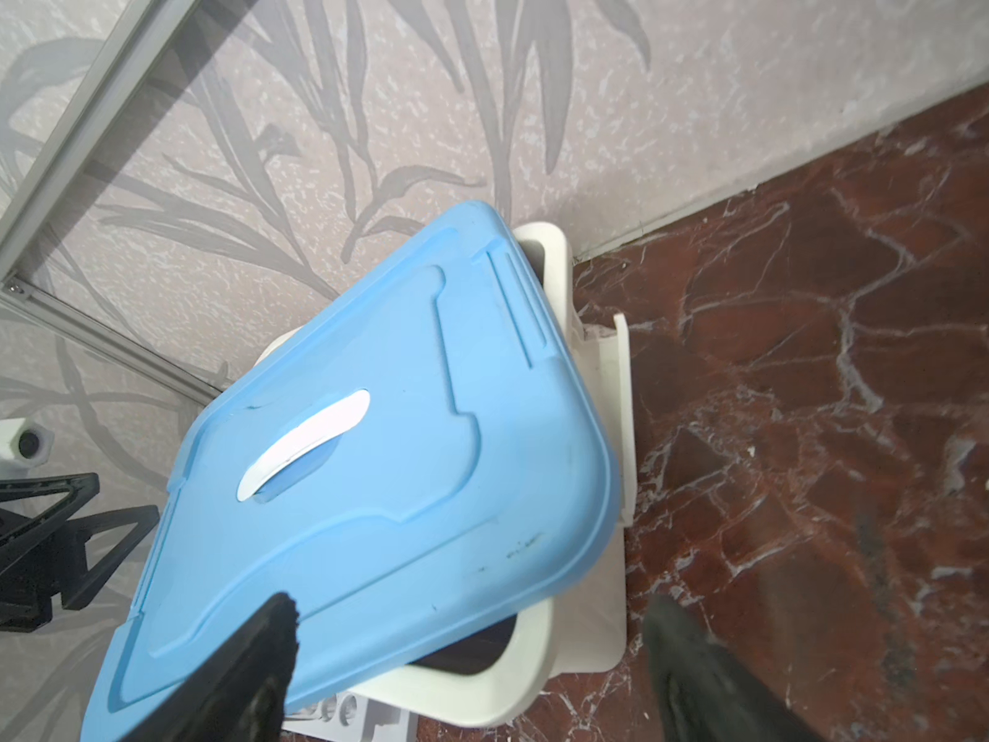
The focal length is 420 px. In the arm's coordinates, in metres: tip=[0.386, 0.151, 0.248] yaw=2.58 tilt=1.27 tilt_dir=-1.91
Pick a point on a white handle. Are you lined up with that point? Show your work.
White handle: pixel (338, 418)
Where the gripper would land if lowered vertically: (692, 706)
Error right in the picture ≈ -0.122 m
Error up in the picture ≈ 0.126 m
Picture right, in the arm's axes = (cos(yaw), sin(yaw)) = (cos(2.58), sin(2.58)) = (-0.846, 0.533)
Picture up, in the arm's axes = (-sin(yaw), cos(yaw)) = (-0.533, -0.846)
Move = error right × picture right + error up × picture up = -0.122 × (-0.846, 0.533) + 0.126 × (-0.533, -0.846) = (0.036, -0.172) m
Target = tip + move = (0.386, 0.151) + (0.036, -0.172) = (0.422, -0.021) m
Distance to move = √(0.036² + (-0.172)²) = 0.176 m
Lined up (within 0.02 m)? 0.176 ≥ 0.02, so no
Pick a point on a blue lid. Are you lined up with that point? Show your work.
Blue lid: pixel (437, 506)
Where the gripper would land if lowered vertically: (692, 706)
Error right in the picture ≈ -0.044 m
Error up in the picture ≈ 0.054 m
Picture right, in the arm's axes = (cos(yaw), sin(yaw)) = (cos(2.58), sin(2.58)) = (-0.846, 0.533)
Picture up, in the arm's axes = (-sin(yaw), cos(yaw)) = (-0.533, -0.846)
Move = error right × picture right + error up × picture up = -0.044 × (-0.846, 0.533) + 0.054 × (-0.533, -0.846) = (0.008, -0.069) m
Target = tip + move = (0.386, 0.151) + (0.008, -0.069) = (0.394, 0.082) m
Distance to move = √(0.008² + (-0.069)²) = 0.069 m
Lined up (within 0.02 m)? 0.069 ≥ 0.02, so no
